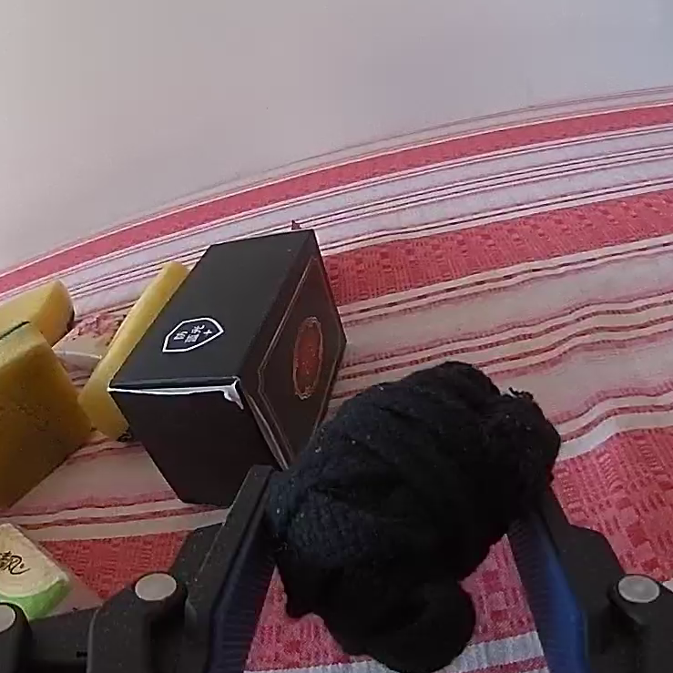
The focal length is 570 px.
Input: Quick check: width of the black knitted ball at (398, 497)? Use centimetres. Return JSON.
Output: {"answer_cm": 3.6}
Input: distance camera the black knitted ball at (398, 497)
Use centimetres. Return JSON.
Output: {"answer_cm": 8.9}
Input: How far away does the yellow sponge at (4, 420) sit from the point where this was shot? Use centimetres. Return JSON.
Output: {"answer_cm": 19.9}
